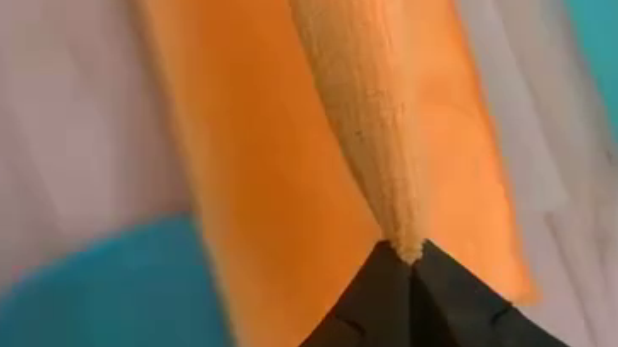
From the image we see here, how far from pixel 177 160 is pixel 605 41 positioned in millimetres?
231

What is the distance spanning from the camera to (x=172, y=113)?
186 millimetres

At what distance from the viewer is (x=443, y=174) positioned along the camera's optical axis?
22.7 centimetres

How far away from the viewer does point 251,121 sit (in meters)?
0.189

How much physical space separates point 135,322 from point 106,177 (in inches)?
1.78

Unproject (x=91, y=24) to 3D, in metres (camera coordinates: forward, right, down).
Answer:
(0.180, -0.069, -0.048)

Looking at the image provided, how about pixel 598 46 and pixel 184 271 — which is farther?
pixel 598 46

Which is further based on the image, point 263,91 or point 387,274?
point 263,91

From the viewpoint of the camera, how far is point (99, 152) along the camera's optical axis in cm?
17.5

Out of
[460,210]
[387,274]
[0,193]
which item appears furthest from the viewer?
[460,210]

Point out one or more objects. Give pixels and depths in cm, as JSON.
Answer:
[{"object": "orange towel", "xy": [387, 204], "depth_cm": 10.8}]

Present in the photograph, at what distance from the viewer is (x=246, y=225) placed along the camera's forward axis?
18.6 cm

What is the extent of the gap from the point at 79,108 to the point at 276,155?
0.208 feet

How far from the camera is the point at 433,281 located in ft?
0.274

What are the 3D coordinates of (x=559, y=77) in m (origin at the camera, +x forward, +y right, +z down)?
(0.281, 0.131, -0.050)

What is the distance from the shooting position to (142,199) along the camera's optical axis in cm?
17.8

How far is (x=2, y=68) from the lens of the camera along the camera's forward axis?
16.6cm

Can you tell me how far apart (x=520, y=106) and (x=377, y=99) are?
0.578 feet
